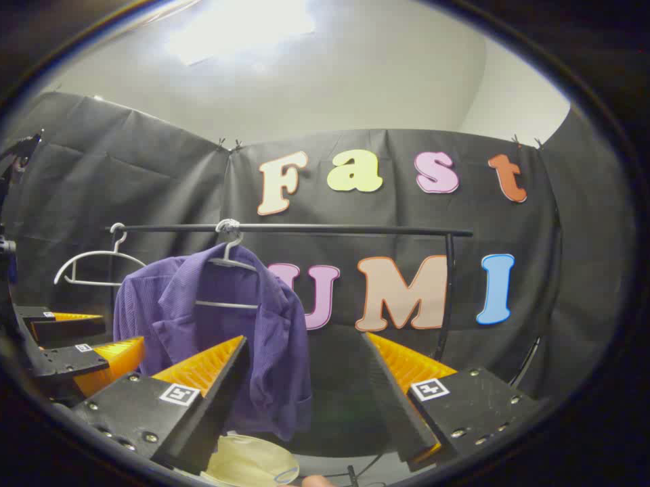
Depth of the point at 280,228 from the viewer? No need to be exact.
Estimated at 17 in.

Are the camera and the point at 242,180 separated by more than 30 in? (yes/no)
yes

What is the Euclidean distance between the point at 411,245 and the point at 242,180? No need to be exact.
About 36 in.

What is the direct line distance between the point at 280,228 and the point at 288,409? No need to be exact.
Estimated: 20 in.

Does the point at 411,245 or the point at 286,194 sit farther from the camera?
The point at 286,194 is further.

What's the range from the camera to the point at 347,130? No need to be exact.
About 38 in.

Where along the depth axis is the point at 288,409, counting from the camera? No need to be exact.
15 in, roughly.

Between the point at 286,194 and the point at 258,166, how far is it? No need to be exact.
I get 12 in.

